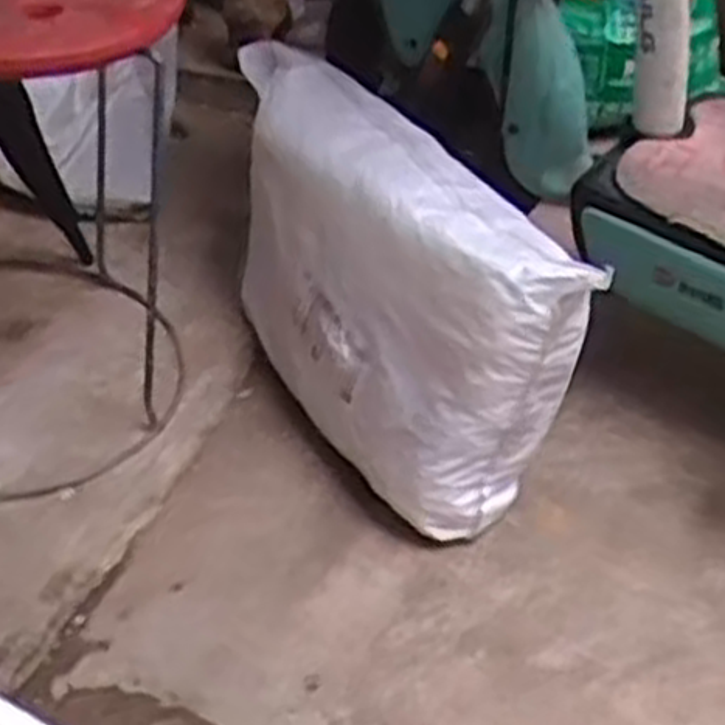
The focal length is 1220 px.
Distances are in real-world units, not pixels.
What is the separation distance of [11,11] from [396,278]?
0.401 meters

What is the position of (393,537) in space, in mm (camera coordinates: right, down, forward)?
(29, 164, 1160)

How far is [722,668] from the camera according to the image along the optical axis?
1.058m

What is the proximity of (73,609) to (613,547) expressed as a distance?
503mm

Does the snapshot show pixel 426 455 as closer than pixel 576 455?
Yes

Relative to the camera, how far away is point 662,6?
120.9 centimetres

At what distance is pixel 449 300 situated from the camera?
105.8cm

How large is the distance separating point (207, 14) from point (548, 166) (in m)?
0.767

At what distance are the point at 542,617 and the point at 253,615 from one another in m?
0.257

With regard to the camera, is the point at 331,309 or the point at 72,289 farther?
the point at 72,289

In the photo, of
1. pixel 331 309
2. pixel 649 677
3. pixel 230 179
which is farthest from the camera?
pixel 230 179

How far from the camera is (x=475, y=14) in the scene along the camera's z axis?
4.396ft

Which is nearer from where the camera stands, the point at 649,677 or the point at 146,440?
the point at 649,677

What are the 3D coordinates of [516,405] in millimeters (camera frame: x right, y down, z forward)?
(133, 37, 1069)

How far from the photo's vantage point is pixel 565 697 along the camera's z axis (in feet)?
3.393

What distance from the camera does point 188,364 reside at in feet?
4.433

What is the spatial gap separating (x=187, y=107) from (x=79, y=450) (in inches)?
31.77

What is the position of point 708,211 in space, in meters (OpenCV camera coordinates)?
(0.335, -0.146, 1.184)

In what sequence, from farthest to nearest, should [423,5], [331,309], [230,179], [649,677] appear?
[230,179] → [423,5] → [331,309] → [649,677]

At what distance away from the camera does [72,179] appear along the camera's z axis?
1.516m

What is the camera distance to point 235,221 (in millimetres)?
1455

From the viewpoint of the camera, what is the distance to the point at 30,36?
0.911m

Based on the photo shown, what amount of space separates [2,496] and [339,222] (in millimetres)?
409
